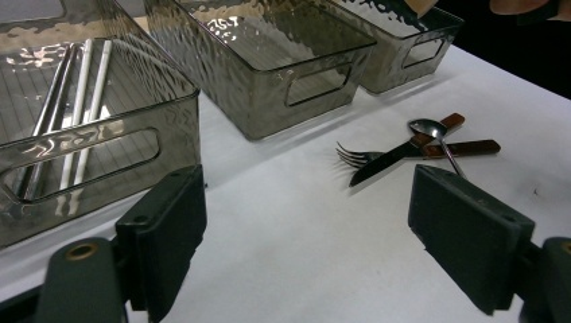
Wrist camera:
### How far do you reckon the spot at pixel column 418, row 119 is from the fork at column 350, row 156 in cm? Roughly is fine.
12 centimetres.

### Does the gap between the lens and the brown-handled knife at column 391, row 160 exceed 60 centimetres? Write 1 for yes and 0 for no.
0

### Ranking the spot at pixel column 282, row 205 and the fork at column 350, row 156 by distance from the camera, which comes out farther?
The fork at column 350, row 156.

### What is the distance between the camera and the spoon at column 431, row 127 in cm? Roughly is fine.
33 centimetres.

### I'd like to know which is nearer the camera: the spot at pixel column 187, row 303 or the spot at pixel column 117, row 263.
The spot at pixel column 117, row 263.

